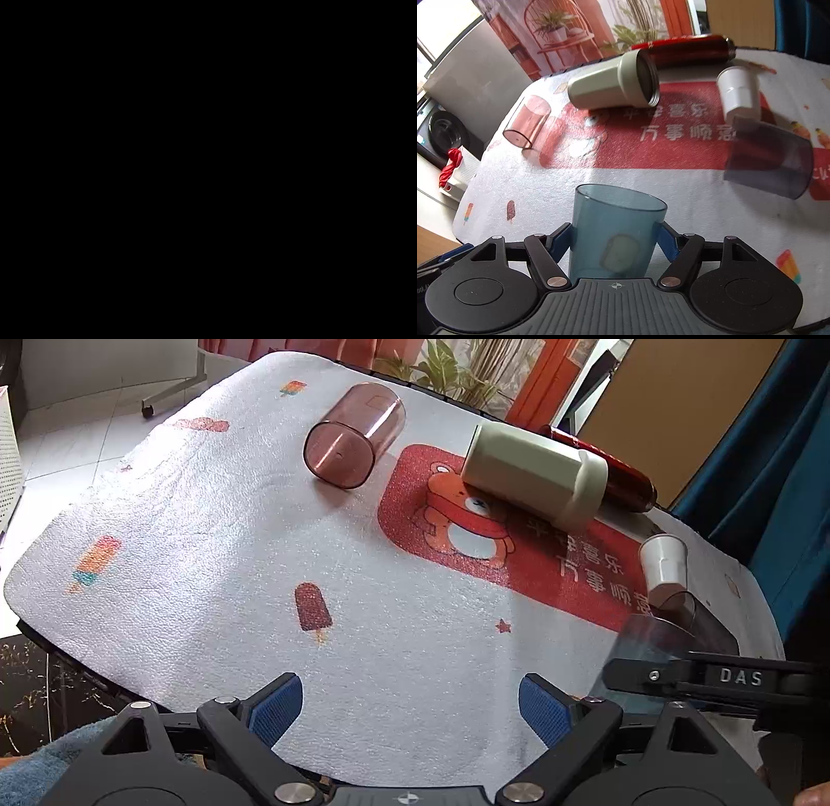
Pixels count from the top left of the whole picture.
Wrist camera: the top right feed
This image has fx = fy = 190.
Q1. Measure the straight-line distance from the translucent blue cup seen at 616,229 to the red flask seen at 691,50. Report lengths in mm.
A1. About 337 mm.

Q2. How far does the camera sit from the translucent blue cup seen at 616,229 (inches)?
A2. About 4.1 in.

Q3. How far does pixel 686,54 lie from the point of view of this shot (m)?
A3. About 0.278 m.

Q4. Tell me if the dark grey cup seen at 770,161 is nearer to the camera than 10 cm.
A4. No.

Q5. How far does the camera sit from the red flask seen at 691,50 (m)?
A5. About 0.271 m.

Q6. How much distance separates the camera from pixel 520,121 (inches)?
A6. About 11.8 in.

